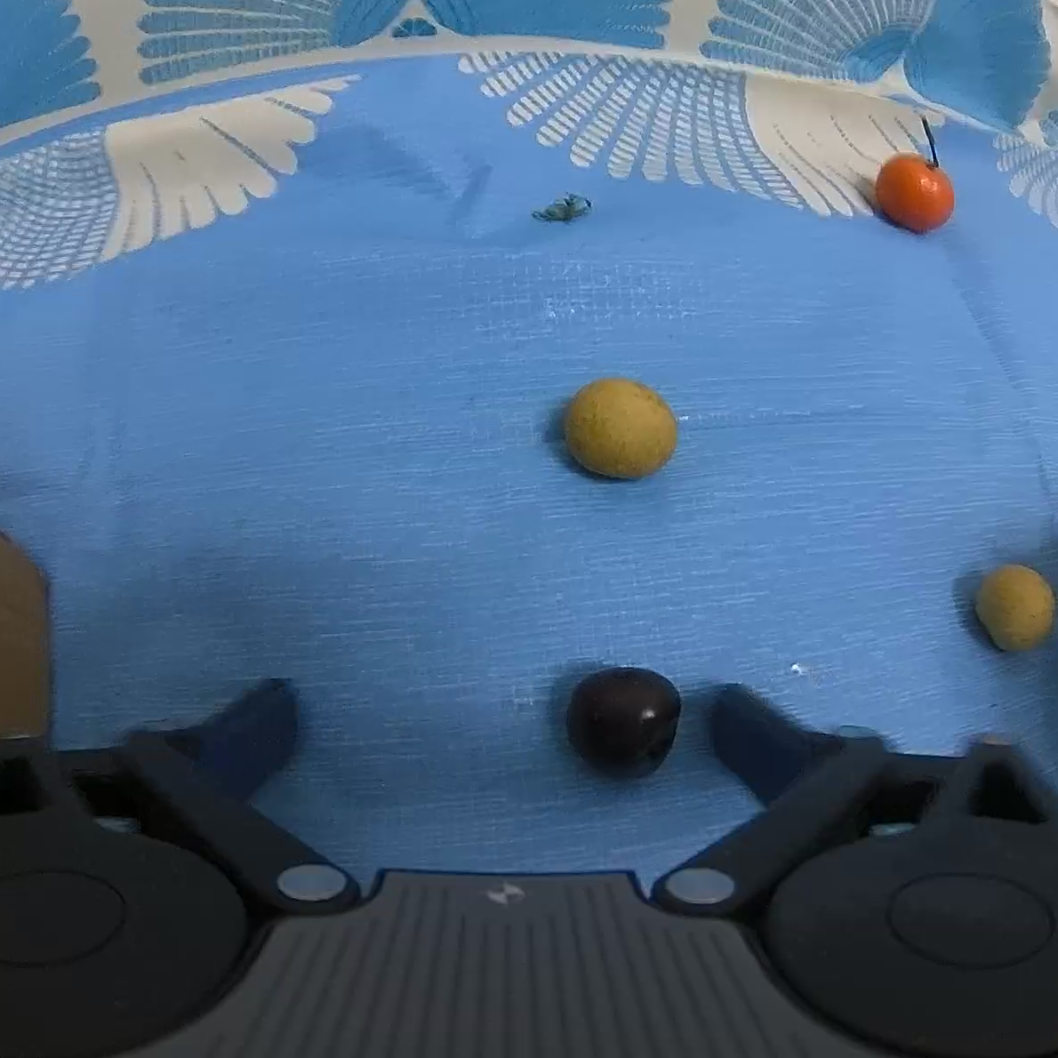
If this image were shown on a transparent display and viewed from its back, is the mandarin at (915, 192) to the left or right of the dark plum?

Left.

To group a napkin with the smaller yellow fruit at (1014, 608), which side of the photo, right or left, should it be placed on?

Right.

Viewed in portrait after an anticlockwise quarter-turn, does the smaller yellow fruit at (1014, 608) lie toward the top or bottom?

Top.

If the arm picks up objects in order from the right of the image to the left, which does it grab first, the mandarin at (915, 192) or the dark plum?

The mandarin.

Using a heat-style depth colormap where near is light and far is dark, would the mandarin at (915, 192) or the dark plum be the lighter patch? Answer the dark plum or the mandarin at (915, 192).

The dark plum.

